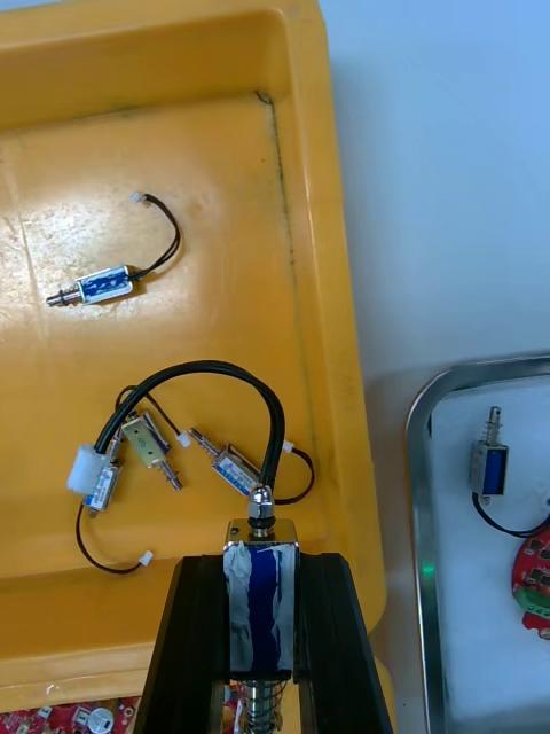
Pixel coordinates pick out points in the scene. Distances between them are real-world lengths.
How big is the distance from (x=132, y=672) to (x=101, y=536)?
0.272 ft

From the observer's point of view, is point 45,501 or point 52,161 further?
point 45,501

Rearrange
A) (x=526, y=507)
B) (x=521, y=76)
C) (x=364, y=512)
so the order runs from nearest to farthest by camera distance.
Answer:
(x=364, y=512) < (x=521, y=76) < (x=526, y=507)

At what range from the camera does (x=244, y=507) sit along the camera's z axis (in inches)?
11.08

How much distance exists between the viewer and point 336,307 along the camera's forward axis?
0.654ft

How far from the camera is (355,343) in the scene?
202 millimetres

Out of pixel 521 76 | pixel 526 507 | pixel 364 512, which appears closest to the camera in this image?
pixel 364 512

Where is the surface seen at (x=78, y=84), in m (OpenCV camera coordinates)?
(-0.090, -0.132, 0.217)

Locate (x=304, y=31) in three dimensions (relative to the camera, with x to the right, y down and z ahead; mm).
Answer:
(17, -134, 184)

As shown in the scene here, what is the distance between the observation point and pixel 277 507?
0.281 meters

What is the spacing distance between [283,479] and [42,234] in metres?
0.204

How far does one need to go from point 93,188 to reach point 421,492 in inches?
9.91

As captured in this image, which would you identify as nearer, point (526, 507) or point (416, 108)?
point (416, 108)

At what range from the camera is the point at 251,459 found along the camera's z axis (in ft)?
0.908

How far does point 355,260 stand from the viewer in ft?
0.859

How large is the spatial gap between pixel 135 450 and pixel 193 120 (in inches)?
7.69

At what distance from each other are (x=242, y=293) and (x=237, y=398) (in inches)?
2.48

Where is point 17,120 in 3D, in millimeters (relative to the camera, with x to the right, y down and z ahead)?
(-134, -128, 242)

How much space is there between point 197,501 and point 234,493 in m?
0.024

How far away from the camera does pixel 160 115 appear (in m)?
0.250

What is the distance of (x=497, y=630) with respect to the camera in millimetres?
289

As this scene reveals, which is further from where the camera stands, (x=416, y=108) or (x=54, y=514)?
(x=54, y=514)

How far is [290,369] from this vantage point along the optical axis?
269mm
